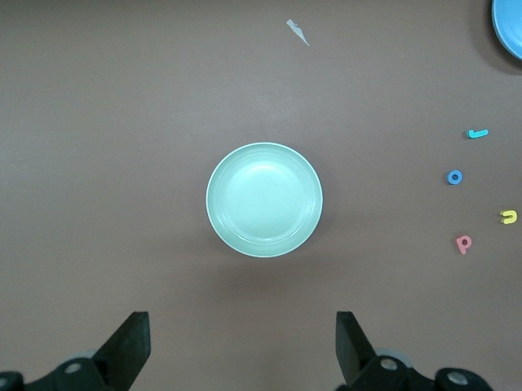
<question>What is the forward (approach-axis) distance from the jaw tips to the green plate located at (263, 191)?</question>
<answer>0.393m</answer>
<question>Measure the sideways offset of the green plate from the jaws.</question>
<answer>Right by 0.010m</answer>
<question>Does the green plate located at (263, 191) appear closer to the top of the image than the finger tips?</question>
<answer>Yes</answer>
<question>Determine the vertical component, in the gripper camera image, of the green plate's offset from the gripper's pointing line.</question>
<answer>Up by 0.042m</answer>
